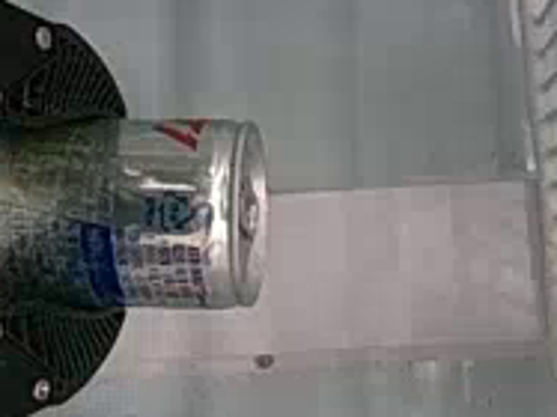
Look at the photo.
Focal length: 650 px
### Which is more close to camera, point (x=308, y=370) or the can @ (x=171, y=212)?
The can @ (x=171, y=212) is in front.

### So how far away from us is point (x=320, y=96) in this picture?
It's roughly 35.5 cm from the lens.

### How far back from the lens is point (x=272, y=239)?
About 34.3 cm.

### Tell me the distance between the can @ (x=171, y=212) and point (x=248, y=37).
About 22.7 cm apart.

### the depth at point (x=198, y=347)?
It's roughly 34.3 cm from the lens.

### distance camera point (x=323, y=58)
Approximately 35.7 cm.

